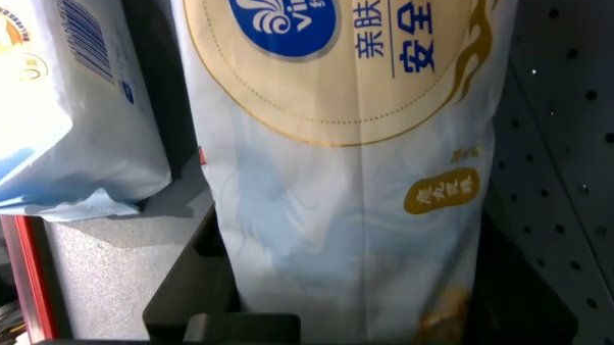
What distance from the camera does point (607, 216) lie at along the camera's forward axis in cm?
19.6

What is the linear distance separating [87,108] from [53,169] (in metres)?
0.02

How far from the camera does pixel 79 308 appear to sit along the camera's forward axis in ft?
0.61

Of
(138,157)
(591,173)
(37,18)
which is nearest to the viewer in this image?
(37,18)

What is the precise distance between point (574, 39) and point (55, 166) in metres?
0.25

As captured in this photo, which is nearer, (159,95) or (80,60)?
(80,60)

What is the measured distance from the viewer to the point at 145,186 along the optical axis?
0.599 feet

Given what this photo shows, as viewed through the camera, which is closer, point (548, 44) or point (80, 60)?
point (80, 60)

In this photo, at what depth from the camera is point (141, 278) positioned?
19.5cm

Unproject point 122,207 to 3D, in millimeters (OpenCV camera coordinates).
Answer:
(-99, 19, 185)

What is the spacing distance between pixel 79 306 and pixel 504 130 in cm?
28.1

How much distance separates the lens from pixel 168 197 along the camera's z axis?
0.674 feet

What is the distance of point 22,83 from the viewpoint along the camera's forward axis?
4.06 inches

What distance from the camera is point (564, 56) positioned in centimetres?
19.3

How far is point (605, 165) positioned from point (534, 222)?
5.6 centimetres

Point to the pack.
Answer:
(344, 158)

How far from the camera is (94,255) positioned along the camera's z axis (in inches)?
7.57

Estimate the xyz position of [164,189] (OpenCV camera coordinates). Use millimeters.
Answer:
(-86, 10, 206)
